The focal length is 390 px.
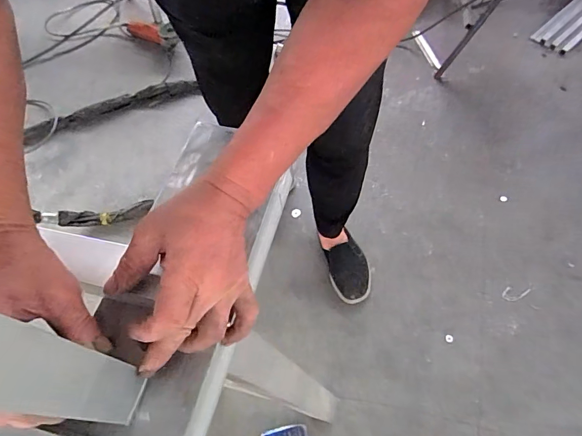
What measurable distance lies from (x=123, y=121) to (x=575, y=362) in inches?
58.87

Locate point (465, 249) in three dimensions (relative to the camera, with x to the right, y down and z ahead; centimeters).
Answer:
(46.9, 8.3, 104.4)

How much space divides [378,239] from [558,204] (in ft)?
1.661

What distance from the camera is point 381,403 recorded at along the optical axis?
896 mm

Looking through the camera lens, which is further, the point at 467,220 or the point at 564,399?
the point at 467,220

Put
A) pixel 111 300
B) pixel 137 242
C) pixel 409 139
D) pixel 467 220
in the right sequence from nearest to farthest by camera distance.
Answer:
pixel 137 242 → pixel 111 300 → pixel 467 220 → pixel 409 139

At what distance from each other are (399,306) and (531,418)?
1.197 ft

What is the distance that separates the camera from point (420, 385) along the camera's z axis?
0.899 meters

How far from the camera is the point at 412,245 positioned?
1.074 metres

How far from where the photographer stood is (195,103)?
4.511 ft

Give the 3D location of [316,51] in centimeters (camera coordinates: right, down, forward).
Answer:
(2.0, -13.2, 30.7)

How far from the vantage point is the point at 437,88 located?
1.301m

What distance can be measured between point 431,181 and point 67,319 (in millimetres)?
1065

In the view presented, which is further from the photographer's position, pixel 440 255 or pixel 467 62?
pixel 467 62

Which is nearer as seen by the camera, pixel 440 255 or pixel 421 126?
pixel 440 255

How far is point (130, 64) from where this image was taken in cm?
153.7

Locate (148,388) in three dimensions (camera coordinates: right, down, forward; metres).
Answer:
(-0.118, 0.142, 0.339)

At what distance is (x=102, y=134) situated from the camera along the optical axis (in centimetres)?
135.9

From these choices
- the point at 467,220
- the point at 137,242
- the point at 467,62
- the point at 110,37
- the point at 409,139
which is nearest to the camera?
the point at 137,242

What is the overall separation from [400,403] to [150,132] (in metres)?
1.114

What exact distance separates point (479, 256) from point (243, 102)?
73.3 centimetres

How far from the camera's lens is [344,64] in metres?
0.303

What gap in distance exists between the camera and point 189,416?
0.323 metres
